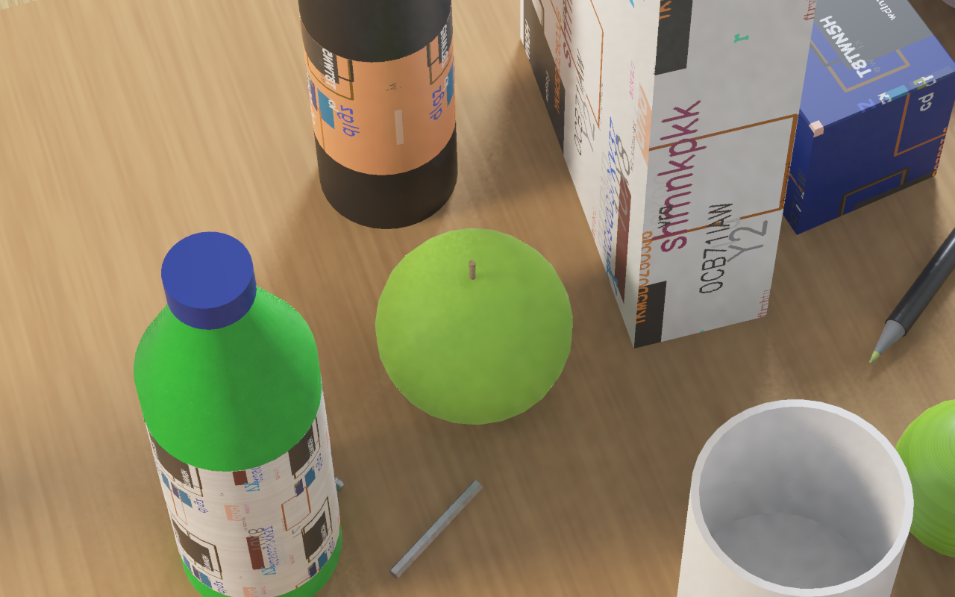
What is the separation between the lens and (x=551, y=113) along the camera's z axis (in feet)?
3.481

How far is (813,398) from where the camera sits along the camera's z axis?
991 mm

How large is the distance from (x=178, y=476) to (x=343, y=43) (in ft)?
0.608

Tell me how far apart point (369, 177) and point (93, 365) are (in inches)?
5.41

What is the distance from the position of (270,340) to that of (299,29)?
1.017ft

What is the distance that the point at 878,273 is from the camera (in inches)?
40.29

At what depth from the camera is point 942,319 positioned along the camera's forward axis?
1.011 m

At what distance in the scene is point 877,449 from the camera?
88.5 cm

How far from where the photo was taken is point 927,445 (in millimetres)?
920

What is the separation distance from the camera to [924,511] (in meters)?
0.918

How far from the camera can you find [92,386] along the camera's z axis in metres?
1.000

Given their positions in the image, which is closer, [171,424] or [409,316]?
[171,424]

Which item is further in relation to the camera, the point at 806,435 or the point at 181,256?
the point at 806,435

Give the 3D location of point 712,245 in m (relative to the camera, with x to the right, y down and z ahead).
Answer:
(0.092, -0.021, 0.954)

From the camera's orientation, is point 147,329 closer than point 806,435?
Yes

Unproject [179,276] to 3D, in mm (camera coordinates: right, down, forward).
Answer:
(-97, -7, 794)

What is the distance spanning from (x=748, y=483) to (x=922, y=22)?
21.1 centimetres
